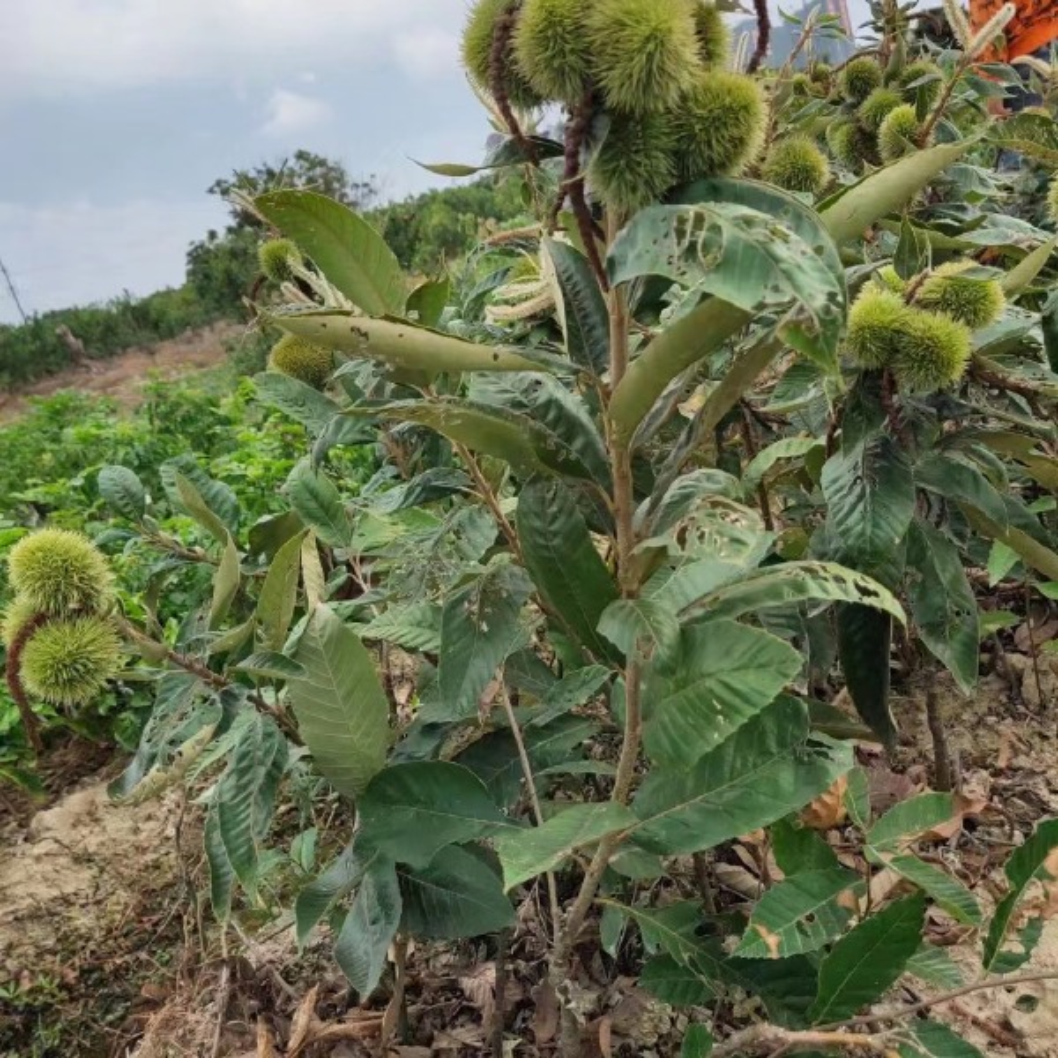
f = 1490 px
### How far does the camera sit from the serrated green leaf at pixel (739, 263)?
around 69.6 centimetres

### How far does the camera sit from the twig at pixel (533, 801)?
around 98.1 centimetres

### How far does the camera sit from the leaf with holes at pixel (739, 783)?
around 91.1 centimetres

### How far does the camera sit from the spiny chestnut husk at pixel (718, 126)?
around 75.2 centimetres

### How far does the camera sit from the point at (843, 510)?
around 97.0 centimetres

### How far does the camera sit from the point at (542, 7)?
around 73.1 centimetres

